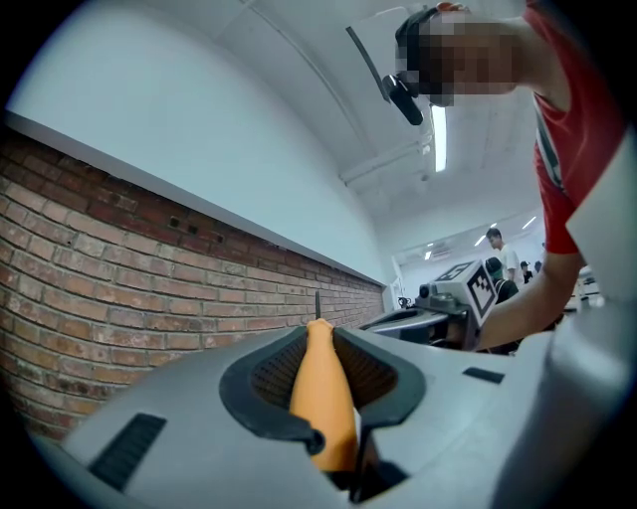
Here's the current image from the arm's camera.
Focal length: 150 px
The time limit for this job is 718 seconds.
1. camera to point (x=291, y=203) distance pls
No need to be exact.
About 86 cm.
2. Depth-wise, point (x=245, y=186) or the strip light at (x=438, y=138): which comes first?
Point (x=245, y=186).
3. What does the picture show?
A fisheye view of gripper jaws around an orange-handled tool, with a brick wall on the left and a person in a red top leaning in on the right.
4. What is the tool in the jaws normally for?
Turning screws
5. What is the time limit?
718 seconds
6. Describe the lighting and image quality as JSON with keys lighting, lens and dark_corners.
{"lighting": "bright indoor", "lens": "fisheye", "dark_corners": true}
